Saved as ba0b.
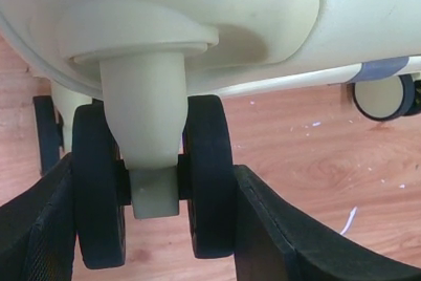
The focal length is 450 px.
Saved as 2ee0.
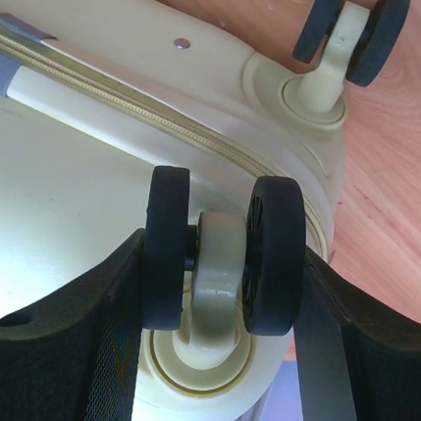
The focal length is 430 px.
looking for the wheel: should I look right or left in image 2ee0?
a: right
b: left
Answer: a
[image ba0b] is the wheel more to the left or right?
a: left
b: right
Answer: a
